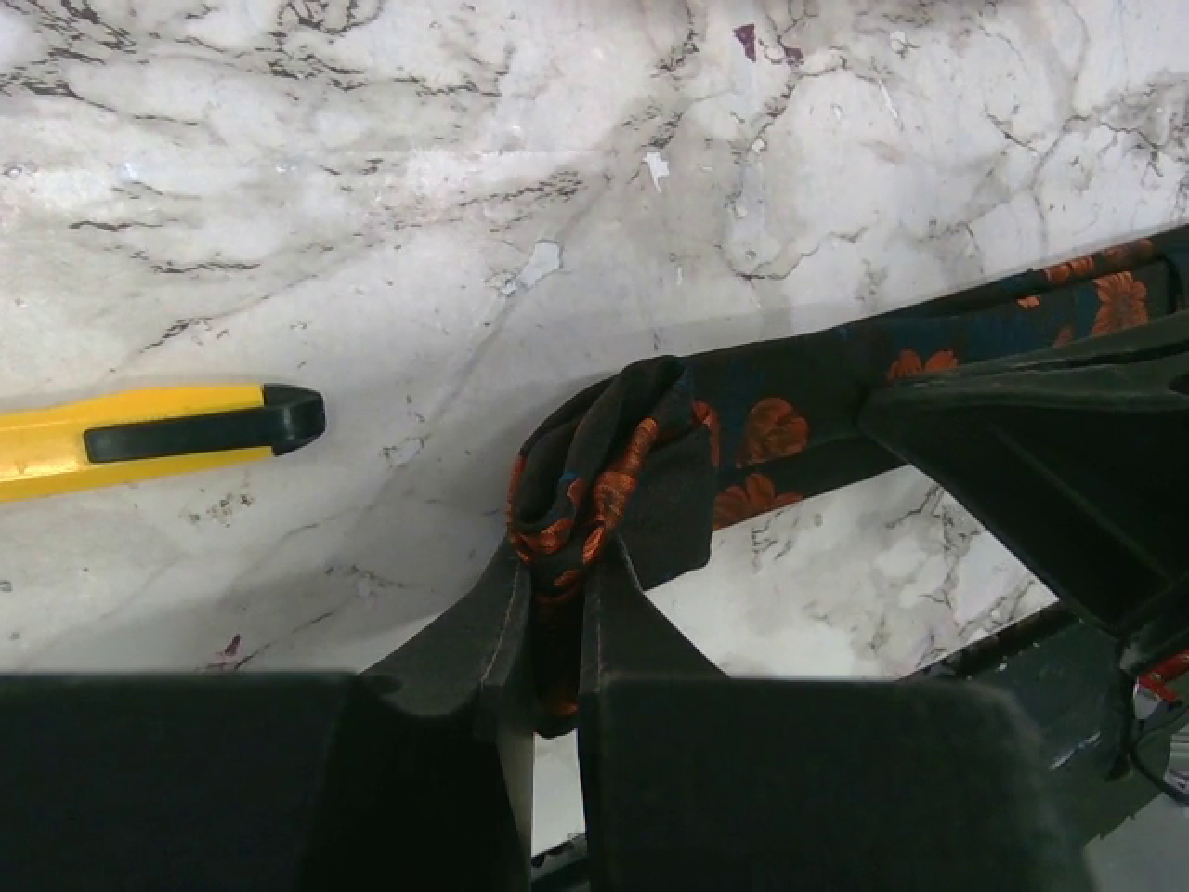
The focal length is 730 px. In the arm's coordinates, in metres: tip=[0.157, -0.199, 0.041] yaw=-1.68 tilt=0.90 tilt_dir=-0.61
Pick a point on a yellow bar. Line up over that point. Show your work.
Yellow bar: at (43, 454)
Where the gripper would land: (506, 520)
Gap right in the image ≈ -0.088 m
Gap up in the image ≈ 0.023 m
Image right, in the arm's axes = (cos(yaw), sin(yaw)) = (cos(-1.68), sin(-1.68)) = (-0.109, -0.994)
Image up, in the arm's axes = (-sin(yaw), cos(yaw)) = (0.994, -0.109)
Move = gap right × image right + gap up × image up = -0.088 × (-0.109, -0.994) + 0.023 × (0.994, -0.109) = (0.032, 0.085) m
Goal = tip + move = (0.157, -0.199) + (0.032, 0.085) = (0.189, -0.114) m
Distance to move = √(0.032² + 0.085²) = 0.091 m
Lined up already (within 0.02 m)? 0.091 ≥ 0.02, so no
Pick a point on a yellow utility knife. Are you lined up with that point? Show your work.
Yellow utility knife: at (155, 432)
Where the gripper would land: (506, 520)
Gap right in the image ≈ -0.072 m
Gap up in the image ≈ 0.025 m
Image right, in the arm's axes = (cos(yaw), sin(yaw)) = (cos(-1.68), sin(-1.68)) = (-0.109, -0.994)
Image up, in the arm's axes = (-sin(yaw), cos(yaw)) = (0.994, -0.109)
Move = gap right × image right + gap up × image up = -0.072 × (-0.109, -0.994) + 0.025 × (0.994, -0.109) = (0.033, 0.069) m
Goal = tip + move = (0.157, -0.199) + (0.033, 0.069) = (0.190, -0.130) m
Distance to move = √(0.033² + 0.069²) = 0.076 m
Lined up (within 0.02 m)? 0.076 ≥ 0.02, so no
